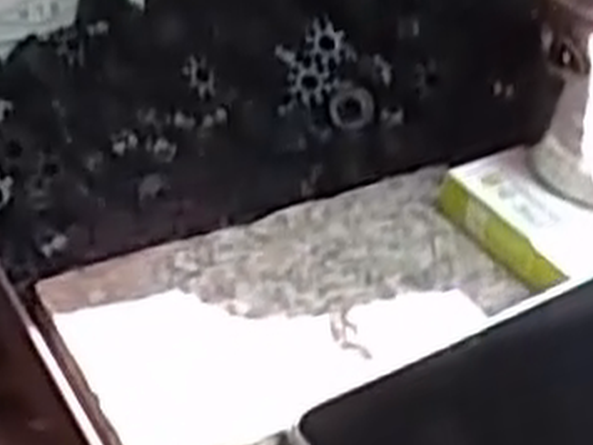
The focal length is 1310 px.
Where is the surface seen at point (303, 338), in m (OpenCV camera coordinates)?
(0.002, 0.041, 0.460)

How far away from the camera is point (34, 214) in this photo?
518 millimetres

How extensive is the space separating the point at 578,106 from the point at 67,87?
0.22 metres

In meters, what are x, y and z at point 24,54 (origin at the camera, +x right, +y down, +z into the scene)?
(-0.119, -0.073, 0.568)

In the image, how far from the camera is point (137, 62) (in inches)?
22.25

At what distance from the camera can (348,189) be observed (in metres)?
0.53

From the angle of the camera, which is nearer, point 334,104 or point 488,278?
point 488,278

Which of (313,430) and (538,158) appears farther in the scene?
(538,158)

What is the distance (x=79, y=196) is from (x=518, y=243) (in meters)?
0.18

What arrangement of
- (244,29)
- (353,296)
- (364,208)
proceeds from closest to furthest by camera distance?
(353,296) → (364,208) → (244,29)

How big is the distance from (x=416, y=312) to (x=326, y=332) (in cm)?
3.6

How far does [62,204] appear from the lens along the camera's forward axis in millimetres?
534

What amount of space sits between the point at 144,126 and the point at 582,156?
0.18 metres

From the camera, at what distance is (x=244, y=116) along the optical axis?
0.58m

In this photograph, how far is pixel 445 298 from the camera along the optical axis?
48.1cm

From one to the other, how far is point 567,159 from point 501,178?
0.083 feet

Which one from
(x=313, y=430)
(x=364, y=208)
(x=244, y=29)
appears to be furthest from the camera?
(x=244, y=29)

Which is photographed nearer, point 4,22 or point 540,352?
point 540,352

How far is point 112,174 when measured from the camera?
1.788 feet

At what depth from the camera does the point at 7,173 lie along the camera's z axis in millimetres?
530

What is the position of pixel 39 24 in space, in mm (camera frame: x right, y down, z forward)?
(-114, -88, 577)

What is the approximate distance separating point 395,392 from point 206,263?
10.0 cm

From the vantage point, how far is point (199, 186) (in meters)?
0.55
